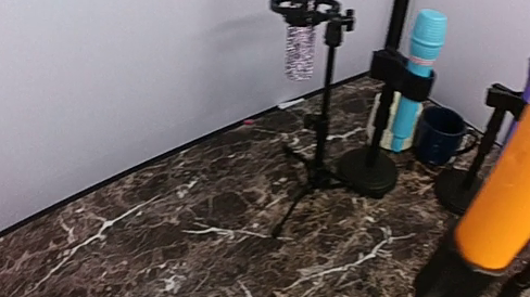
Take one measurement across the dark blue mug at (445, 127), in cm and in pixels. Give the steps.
Physical size ≈ 11.1 cm
Edges: (445, 107), (445, 163)
Size in pixels = 163 - 107 = 56 px
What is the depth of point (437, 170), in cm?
69.7
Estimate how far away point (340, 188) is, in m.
0.64
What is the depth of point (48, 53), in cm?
42.6
